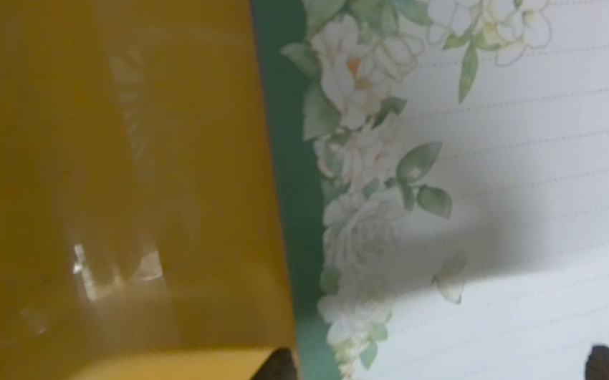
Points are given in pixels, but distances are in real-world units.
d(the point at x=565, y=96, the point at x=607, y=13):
17 mm
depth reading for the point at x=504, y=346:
111 mm
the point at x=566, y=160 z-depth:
90 mm
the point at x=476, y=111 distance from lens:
85 mm
